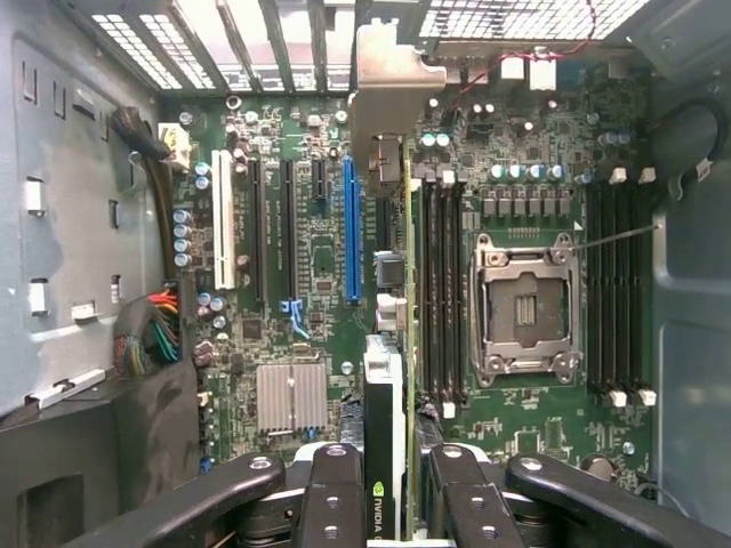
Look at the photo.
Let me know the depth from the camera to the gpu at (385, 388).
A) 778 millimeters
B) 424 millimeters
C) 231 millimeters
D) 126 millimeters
D

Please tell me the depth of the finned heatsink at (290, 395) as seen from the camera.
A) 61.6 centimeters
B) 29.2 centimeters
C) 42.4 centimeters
B

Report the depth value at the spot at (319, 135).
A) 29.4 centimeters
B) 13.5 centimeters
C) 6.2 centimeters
A

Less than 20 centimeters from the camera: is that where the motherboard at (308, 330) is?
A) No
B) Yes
A

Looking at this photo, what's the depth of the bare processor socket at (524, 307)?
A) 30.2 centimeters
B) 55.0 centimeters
A

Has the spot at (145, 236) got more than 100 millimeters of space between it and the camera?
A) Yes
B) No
A

